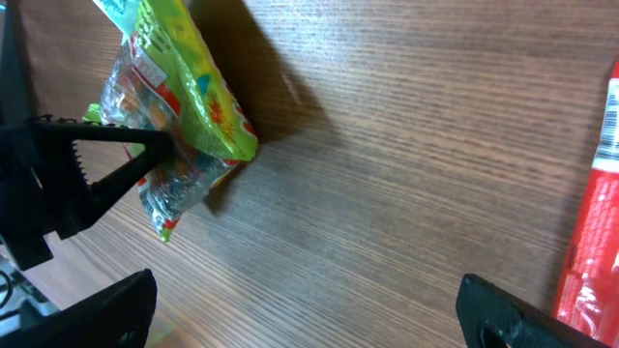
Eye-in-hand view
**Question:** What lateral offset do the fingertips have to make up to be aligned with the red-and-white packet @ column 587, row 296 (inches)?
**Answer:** Right by 5 inches

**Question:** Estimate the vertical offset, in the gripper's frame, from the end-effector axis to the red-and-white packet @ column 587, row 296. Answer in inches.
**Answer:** Down by 1 inch

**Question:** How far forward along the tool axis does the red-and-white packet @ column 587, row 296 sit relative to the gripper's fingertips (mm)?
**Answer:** About 25 millimetres

